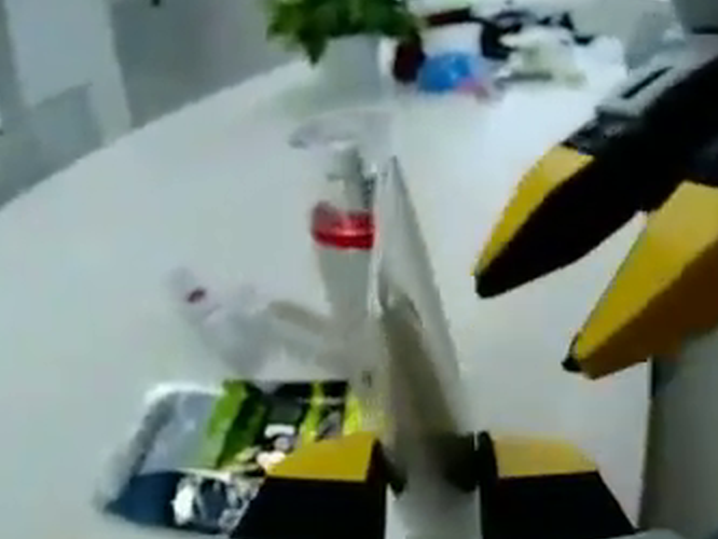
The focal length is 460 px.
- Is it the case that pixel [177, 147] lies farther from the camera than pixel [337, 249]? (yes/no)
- Yes
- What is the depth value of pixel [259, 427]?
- Approximately 25.8 cm
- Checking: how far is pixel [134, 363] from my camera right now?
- Approximately 32.9 cm
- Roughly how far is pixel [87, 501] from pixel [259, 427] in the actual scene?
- Approximately 13.1 cm
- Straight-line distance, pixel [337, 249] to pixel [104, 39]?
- Approximately 290.7 cm
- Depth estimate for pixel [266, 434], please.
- Approximately 25.4 cm
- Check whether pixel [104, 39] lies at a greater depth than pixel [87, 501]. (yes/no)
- Yes
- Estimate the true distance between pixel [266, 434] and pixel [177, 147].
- Approximately 72.2 cm
